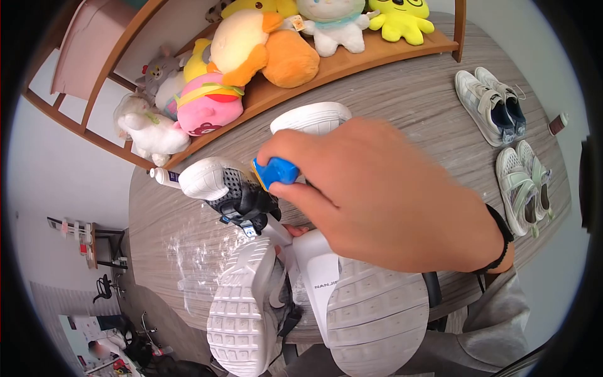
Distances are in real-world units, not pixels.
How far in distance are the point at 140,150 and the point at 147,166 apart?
0.057 meters

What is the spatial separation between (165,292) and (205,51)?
809 mm

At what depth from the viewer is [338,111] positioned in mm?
152

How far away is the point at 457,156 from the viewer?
0.282m

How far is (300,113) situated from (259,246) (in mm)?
163

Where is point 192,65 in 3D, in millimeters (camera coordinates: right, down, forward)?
(-305, -333, 393)

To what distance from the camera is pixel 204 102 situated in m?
0.337

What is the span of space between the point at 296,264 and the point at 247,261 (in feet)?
0.337

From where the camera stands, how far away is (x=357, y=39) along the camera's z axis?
0.325m

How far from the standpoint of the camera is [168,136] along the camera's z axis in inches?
15.13

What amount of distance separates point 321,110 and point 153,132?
17.74 inches

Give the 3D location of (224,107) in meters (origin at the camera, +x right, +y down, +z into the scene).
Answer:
(-0.163, -0.164, 0.362)

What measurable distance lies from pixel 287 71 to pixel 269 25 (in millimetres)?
119

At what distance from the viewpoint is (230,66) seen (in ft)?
1.056

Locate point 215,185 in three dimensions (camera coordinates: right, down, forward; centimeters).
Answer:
(-9.0, 0.1, 18.6)

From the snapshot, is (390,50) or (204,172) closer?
(204,172)

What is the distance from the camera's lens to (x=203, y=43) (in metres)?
0.377

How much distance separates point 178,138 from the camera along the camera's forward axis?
0.405 metres

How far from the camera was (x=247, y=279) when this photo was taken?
185mm
